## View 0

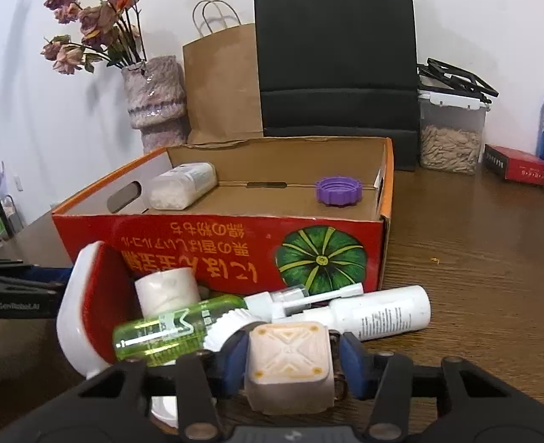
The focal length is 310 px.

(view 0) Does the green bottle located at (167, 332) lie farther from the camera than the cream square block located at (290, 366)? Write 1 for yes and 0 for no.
1
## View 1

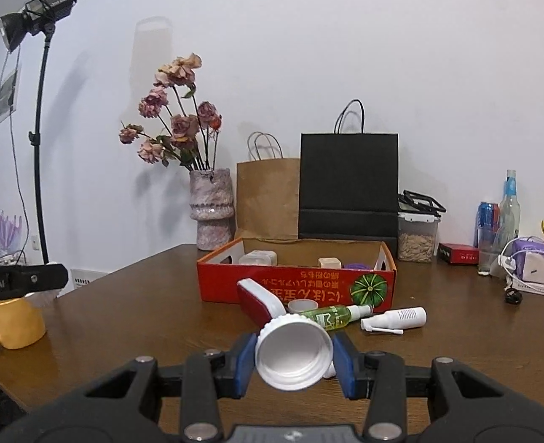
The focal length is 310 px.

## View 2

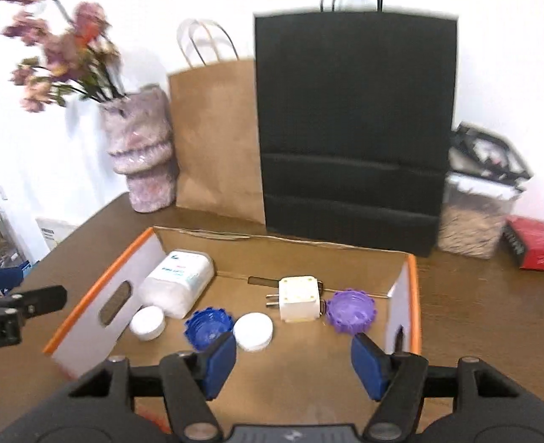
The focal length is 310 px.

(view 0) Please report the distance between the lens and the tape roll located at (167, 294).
19.0 cm
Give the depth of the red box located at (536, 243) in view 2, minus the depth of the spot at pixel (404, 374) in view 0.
26.7 cm
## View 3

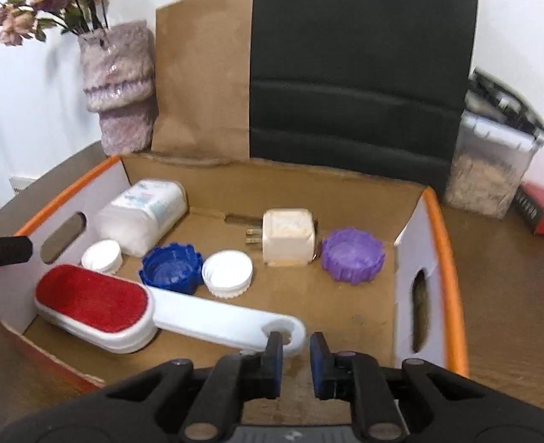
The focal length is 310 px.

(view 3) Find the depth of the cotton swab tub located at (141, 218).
27.4 cm
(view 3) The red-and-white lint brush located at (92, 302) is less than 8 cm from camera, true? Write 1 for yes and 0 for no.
0
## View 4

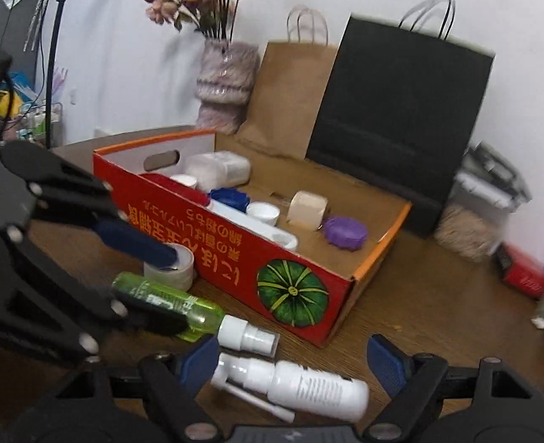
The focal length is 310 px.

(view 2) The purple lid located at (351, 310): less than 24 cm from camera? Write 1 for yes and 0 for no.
0
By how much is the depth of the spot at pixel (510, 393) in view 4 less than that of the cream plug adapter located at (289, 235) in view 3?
19.7 cm
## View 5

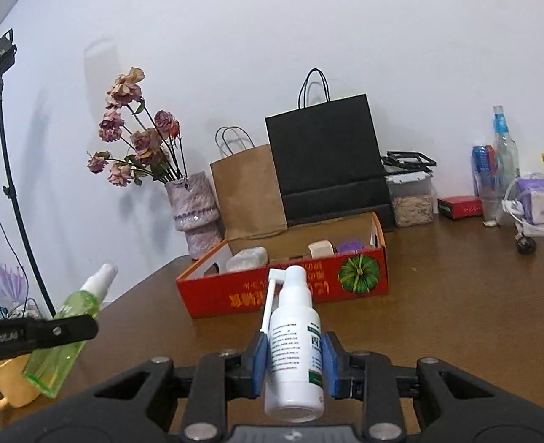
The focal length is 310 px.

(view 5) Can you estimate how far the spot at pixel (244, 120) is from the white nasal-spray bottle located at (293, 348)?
81.9 cm
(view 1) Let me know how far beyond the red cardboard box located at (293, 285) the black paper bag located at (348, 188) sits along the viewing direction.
28.6 cm
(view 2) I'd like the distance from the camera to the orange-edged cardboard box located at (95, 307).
30.3 cm
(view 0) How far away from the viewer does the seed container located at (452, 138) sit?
41.0 cm
